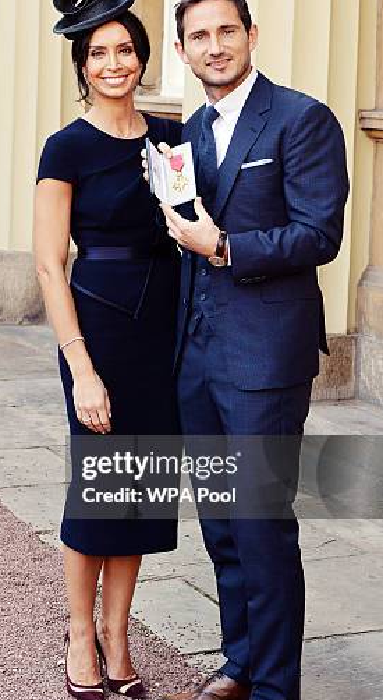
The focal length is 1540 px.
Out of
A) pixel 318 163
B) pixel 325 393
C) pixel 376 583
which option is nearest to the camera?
pixel 318 163

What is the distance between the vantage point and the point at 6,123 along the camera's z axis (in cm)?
1130

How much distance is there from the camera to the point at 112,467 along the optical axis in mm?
4358

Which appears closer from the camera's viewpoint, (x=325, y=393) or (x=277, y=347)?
(x=277, y=347)

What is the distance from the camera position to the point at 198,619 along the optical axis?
200 inches

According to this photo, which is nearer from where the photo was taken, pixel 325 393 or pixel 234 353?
pixel 234 353

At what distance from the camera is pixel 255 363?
3.90m

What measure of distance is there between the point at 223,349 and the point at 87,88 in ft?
2.83

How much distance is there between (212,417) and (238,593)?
0.49 meters

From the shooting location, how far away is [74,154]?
4165 millimetres

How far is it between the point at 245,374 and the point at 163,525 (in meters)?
0.70

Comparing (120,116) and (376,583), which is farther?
(376,583)

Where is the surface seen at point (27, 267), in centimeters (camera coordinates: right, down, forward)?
(-121, -61, 1135)

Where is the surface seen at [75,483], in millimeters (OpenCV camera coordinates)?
(-328, 377, 4381)

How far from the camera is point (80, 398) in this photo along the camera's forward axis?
4.19 m

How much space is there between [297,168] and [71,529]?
1.27 metres

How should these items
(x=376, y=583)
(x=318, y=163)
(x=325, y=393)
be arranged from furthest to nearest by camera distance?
(x=325, y=393)
(x=376, y=583)
(x=318, y=163)

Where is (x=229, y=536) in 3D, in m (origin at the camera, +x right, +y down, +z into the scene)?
(0.10, 0.50, 4.16)

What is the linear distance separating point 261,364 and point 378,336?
418 centimetres

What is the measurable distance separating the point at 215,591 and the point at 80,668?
3.44ft

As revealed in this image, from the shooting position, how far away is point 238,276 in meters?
3.85

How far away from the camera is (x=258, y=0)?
7833 millimetres

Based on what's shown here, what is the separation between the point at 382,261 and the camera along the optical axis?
8.05 m
